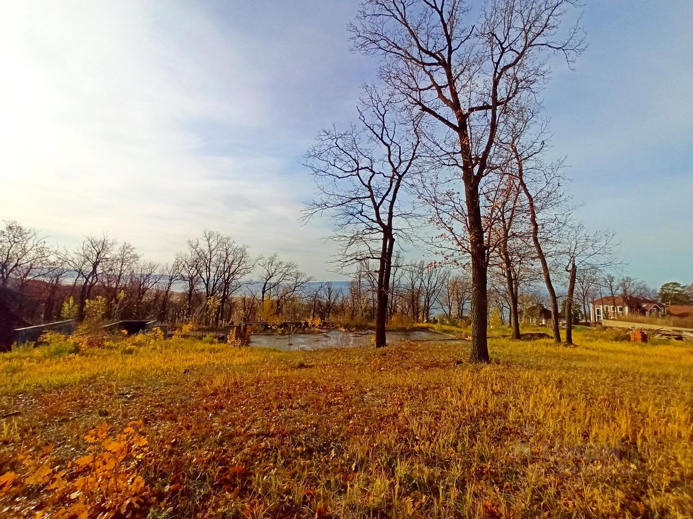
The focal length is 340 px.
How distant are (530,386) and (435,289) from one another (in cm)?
3517

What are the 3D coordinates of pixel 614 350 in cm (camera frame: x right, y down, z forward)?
(1068, 363, 1353)

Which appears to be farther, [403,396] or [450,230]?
[450,230]

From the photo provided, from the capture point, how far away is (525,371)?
7555 millimetres

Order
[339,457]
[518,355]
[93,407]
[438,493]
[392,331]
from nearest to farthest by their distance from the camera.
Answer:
[438,493] < [339,457] < [93,407] < [518,355] < [392,331]

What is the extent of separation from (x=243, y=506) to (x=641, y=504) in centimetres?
330

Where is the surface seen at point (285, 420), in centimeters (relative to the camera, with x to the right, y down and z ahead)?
(-84, 220, 462)

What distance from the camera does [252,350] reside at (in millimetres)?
12773

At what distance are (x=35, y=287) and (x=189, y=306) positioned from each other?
12.7 m

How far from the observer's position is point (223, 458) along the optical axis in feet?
11.7

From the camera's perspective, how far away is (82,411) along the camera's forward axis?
5.24m

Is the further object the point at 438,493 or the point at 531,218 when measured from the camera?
the point at 531,218

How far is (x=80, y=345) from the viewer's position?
12.1 metres

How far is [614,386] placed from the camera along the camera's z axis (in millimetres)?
6199

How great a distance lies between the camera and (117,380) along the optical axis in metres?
7.47

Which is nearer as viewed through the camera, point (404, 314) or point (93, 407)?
point (93, 407)

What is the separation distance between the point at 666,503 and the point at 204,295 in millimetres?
35118

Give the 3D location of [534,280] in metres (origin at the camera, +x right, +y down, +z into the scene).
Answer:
(9.56, 1.08, 17.25)

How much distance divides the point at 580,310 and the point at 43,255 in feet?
186

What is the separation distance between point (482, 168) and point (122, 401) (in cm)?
949

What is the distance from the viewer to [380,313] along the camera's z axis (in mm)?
14133

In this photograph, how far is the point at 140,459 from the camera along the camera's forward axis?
339 centimetres

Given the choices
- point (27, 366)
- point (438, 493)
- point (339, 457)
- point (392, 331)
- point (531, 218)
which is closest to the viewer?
point (438, 493)
